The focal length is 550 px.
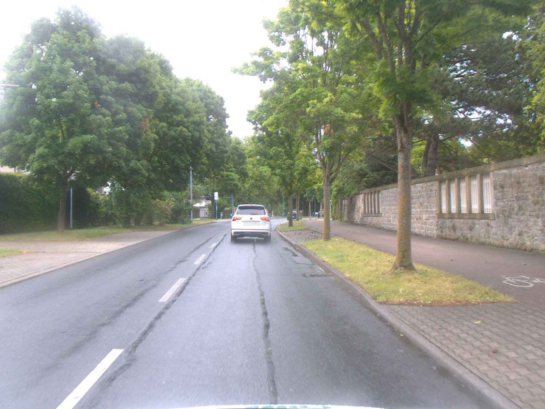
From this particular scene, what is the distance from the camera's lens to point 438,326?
7.16 meters

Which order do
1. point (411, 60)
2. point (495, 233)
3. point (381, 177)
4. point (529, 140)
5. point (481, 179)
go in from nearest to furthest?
point (411, 60) < point (495, 233) < point (481, 179) < point (529, 140) < point (381, 177)

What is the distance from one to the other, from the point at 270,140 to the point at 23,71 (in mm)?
20126

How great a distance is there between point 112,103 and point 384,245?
13.4 metres

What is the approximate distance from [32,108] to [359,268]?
57.1ft

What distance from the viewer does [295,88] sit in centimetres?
2096

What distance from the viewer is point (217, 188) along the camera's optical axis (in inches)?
2836

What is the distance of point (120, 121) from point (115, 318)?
59.7ft

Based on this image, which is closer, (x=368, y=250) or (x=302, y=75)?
(x=368, y=250)

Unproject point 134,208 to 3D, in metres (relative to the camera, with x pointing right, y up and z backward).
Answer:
(-9.15, -0.22, -36.20)

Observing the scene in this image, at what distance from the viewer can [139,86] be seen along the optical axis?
2611 centimetres

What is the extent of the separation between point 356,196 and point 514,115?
1214 centimetres

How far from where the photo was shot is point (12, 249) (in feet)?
63.2

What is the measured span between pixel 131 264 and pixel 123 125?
1167cm

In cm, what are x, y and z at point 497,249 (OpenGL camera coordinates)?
(643, -122, -1587)

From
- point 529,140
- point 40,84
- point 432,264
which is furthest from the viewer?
point 529,140

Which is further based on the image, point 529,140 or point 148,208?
point 148,208

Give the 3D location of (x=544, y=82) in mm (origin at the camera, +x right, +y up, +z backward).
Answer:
(7193, 3067, -14685)

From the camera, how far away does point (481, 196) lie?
59.1ft

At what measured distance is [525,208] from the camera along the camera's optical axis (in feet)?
49.3

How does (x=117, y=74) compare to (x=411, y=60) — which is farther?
(x=117, y=74)

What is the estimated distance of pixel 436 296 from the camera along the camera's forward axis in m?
8.81

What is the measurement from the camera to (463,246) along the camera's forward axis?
1835 centimetres
